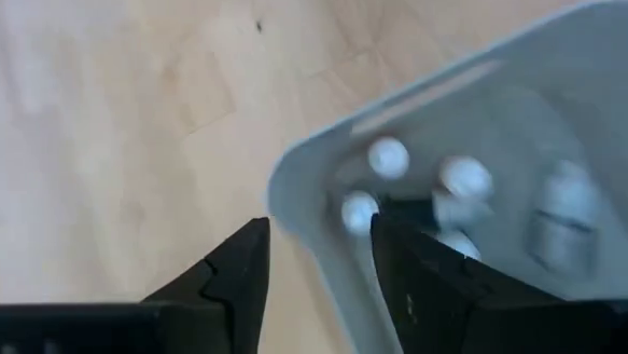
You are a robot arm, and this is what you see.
If the white cap at 387,153 is handed over to where the small bottle at 564,236 sits, which way does it travel in the image, right or left?
(1) left (2) right
2
Which direction of camera yaw, right or left, would take the small bottle at 564,236 farther from the middle of the image?
(1) left (2) right
1
